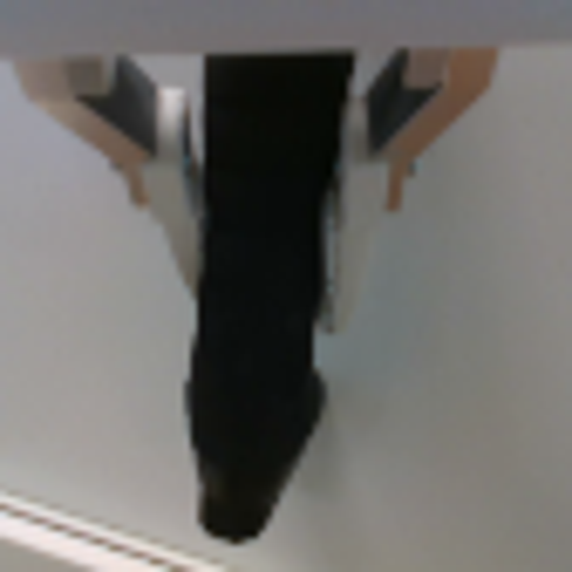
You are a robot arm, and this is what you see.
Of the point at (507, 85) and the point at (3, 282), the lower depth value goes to the point at (507, 85).
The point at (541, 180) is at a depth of 12.5 in.
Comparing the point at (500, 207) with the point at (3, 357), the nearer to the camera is the point at (500, 207).
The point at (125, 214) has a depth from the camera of 14.7 in.
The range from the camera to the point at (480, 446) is 14.2 in.
